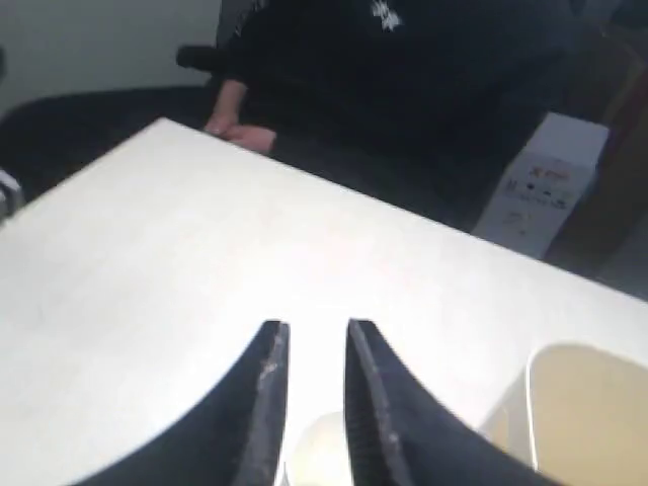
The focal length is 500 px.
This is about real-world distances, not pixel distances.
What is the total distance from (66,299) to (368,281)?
0.28m

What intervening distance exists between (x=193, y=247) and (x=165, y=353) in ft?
0.44

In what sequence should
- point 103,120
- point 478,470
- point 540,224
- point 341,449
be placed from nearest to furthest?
point 478,470 < point 341,449 < point 103,120 < point 540,224

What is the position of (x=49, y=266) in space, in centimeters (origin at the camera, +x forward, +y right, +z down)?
(42.8, -23.2, 3.8)

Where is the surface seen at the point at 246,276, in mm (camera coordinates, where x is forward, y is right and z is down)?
(481, -73, 53)

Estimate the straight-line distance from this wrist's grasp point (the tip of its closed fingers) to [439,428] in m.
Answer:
0.05

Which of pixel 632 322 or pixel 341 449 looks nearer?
pixel 341 449

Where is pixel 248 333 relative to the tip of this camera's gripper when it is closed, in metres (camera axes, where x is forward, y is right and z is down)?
(0.302, -0.062, 0.062)

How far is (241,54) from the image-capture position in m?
0.96

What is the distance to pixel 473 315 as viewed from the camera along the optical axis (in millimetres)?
524

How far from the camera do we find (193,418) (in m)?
0.07

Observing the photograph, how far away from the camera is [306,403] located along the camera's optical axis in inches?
14.98

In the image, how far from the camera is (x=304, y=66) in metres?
0.85

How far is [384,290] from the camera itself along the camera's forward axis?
1.702ft

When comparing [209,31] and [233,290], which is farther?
[209,31]

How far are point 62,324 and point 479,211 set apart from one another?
1.25 meters

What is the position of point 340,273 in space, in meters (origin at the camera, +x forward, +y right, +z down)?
(0.522, 0.019, 0.054)

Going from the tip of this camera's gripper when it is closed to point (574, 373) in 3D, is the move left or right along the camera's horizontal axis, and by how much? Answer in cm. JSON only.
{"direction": "right", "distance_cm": 15.9}

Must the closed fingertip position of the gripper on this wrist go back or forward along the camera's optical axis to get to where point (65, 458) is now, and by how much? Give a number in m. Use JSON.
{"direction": "forward", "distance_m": 0.184}

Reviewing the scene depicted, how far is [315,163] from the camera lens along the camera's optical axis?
0.84m

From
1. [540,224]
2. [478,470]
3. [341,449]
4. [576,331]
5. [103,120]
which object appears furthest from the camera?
[540,224]

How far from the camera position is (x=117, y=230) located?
488 millimetres

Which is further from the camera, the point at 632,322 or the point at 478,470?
the point at 632,322

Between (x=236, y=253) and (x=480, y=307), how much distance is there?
0.875 ft

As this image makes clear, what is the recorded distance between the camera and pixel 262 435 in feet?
0.24

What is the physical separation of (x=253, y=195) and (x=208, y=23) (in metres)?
0.73

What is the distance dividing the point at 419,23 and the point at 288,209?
13.76 inches
